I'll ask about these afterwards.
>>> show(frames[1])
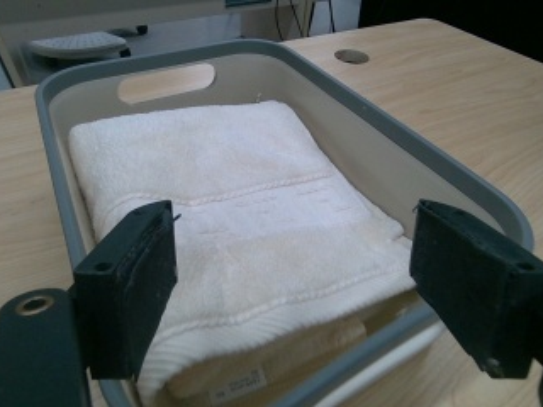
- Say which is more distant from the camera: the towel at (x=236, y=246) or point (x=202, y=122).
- Point (x=202, y=122) is more distant.
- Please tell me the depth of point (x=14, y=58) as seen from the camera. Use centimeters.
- Roughly 117.8 cm.
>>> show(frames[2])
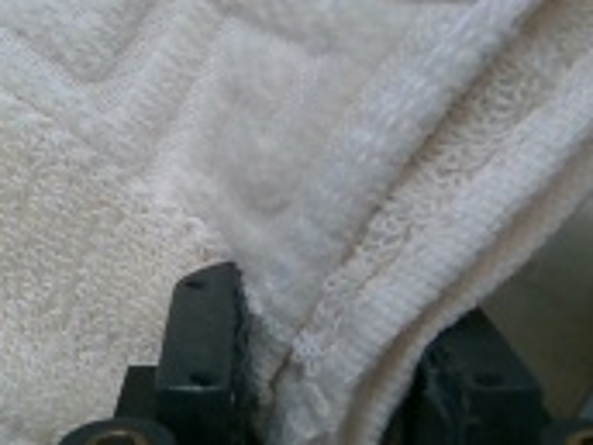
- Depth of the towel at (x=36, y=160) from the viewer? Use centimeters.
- I'd estimate 10.3 cm.
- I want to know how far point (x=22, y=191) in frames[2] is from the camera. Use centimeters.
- The camera is 10.2 cm from point (x=22, y=191) in frames[2].
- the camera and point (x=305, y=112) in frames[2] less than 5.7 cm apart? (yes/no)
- no
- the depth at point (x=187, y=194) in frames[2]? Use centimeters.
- It's roughly 9.9 cm from the lens.
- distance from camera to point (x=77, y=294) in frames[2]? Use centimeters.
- Its depth is about 9.8 cm.
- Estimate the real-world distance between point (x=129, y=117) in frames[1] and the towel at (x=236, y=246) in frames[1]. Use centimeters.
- Best guess: 13.2 cm.
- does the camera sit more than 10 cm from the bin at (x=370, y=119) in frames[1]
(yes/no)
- yes
